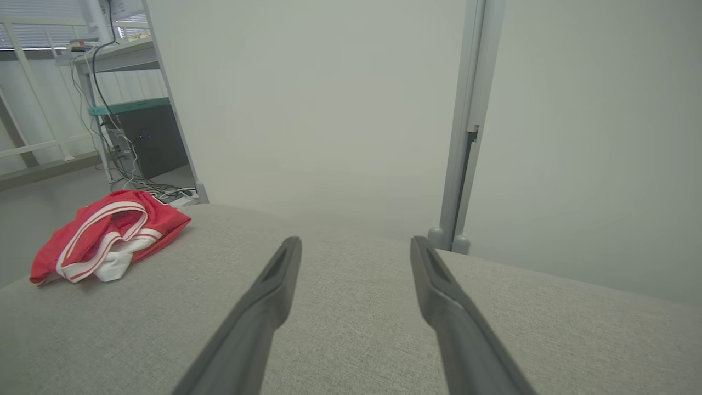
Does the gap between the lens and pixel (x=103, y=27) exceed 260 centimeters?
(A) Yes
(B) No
B
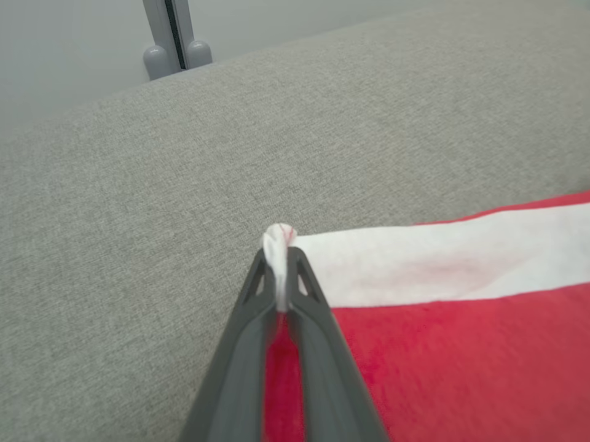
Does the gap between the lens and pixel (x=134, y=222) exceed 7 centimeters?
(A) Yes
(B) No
A
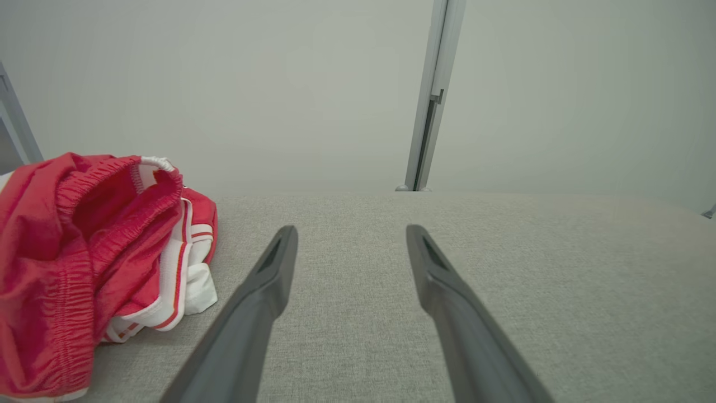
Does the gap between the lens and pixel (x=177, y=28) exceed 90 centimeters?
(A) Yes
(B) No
B
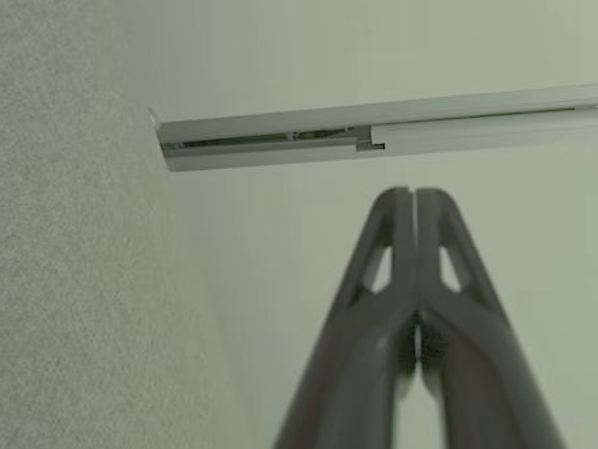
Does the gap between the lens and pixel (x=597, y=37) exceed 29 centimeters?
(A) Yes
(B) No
A
